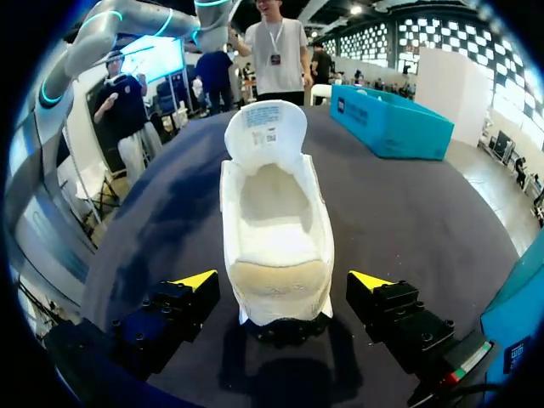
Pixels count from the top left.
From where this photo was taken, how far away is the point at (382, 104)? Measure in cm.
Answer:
31.2 centimetres
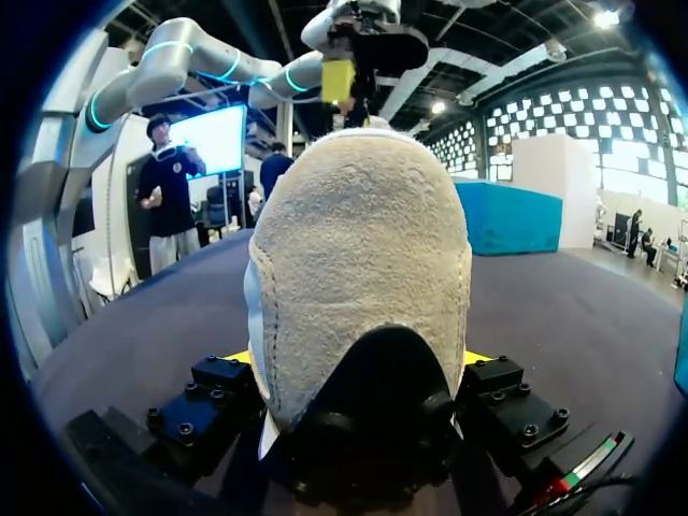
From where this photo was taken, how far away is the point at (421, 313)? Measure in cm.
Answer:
5.7 centimetres
